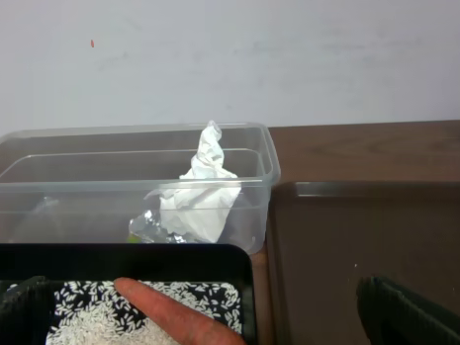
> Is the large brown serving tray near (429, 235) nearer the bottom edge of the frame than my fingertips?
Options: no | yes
no
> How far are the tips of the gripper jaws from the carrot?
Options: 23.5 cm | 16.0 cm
16.0 cm
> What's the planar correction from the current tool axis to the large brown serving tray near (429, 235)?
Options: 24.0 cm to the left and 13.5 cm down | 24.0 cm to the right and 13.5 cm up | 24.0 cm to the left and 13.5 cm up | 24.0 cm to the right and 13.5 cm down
24.0 cm to the right and 13.5 cm down
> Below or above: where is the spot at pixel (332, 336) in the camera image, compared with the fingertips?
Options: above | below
below
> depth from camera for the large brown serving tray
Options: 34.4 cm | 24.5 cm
34.4 cm
